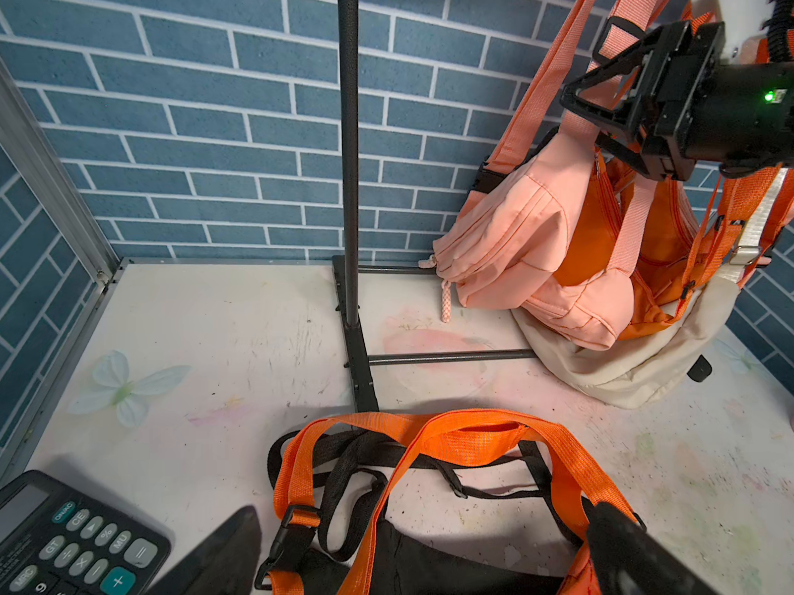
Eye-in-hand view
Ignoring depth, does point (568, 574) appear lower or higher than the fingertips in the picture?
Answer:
lower
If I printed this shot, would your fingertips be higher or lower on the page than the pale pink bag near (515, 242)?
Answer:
lower
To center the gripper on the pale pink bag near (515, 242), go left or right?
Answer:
right
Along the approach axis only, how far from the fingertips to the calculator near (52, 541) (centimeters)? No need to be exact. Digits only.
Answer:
11
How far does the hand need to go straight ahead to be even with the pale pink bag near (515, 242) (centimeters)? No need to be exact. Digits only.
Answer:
30
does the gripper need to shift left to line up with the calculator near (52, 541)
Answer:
yes
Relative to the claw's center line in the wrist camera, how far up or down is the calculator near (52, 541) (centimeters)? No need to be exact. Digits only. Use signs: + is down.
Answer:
20
